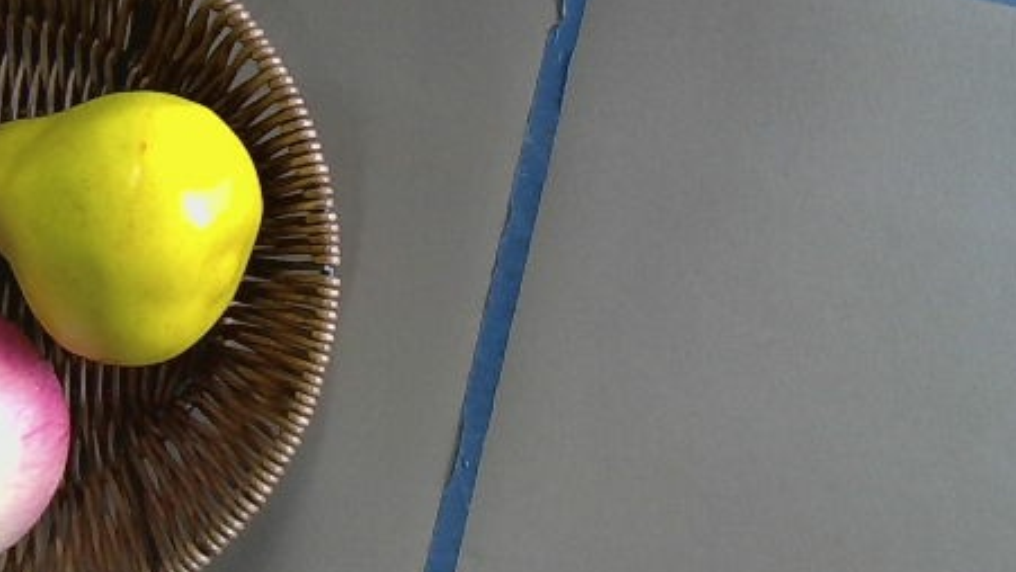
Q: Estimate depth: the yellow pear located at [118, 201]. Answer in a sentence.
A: Relative to the camera, the yellow pear located at [118, 201] sits at a depth of 268 mm.
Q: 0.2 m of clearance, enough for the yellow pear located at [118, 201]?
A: yes
